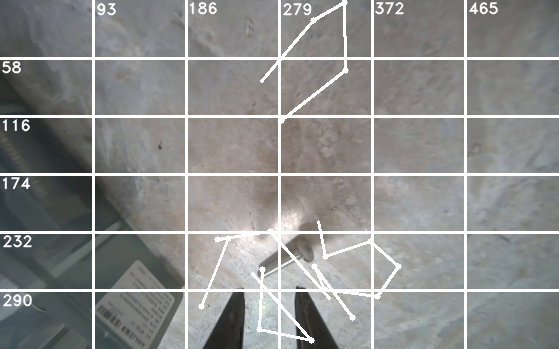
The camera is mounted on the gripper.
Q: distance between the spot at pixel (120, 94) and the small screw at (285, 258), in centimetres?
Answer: 10.9 cm
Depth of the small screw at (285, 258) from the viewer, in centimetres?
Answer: 10.7 cm
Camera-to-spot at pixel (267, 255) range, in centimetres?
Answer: 11.3 cm
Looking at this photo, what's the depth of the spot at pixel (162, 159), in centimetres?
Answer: 9.8 cm
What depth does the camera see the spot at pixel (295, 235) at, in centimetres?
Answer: 10.4 cm
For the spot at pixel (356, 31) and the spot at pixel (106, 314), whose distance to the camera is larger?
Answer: the spot at pixel (106, 314)
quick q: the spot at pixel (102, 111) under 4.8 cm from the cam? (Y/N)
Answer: N
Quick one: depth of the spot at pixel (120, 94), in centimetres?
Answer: 8.7 cm
